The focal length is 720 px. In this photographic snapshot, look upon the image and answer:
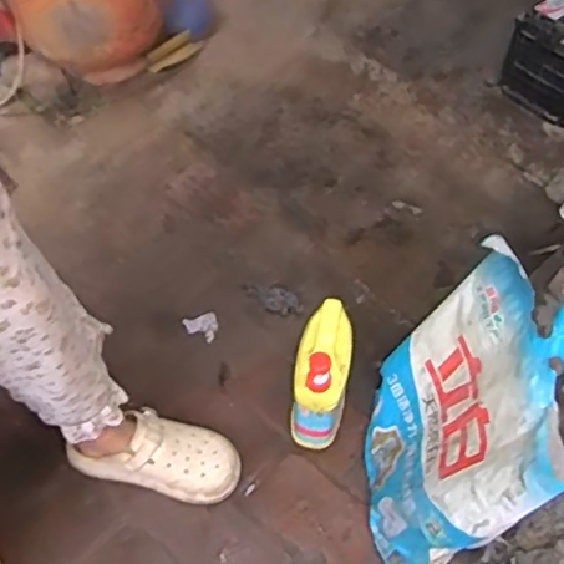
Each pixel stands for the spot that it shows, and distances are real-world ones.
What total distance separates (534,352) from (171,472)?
0.51 m

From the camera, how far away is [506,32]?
5.904 ft

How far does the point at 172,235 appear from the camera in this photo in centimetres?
135.7

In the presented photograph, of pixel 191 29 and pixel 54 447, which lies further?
pixel 191 29

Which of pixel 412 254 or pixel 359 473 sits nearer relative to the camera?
pixel 359 473

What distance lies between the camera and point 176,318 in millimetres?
1242

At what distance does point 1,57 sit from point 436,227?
94.7 cm

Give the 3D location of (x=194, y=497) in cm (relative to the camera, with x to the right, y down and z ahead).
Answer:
(-12.2, 30.3, 102.3)

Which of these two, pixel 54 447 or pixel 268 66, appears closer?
pixel 54 447

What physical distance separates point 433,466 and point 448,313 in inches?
8.11

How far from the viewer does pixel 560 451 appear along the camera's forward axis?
0.75m

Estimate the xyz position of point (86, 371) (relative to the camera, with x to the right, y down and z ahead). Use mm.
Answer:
(-226, 104, 847)

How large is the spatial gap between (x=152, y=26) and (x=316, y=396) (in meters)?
0.97

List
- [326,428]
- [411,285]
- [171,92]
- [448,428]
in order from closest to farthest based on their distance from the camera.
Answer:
[448,428], [326,428], [411,285], [171,92]

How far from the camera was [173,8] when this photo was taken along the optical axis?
1517 millimetres

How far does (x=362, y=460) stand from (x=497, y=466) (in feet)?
1.02

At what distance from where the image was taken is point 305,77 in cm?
163.5

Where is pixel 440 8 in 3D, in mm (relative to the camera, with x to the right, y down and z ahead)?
(363, -629, 1638)

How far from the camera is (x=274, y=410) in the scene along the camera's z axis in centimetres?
112.9

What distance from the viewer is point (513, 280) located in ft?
2.87

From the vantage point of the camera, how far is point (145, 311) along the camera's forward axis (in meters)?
1.25

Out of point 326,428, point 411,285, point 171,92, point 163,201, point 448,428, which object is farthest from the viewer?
point 171,92

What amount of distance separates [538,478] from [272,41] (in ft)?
4.13
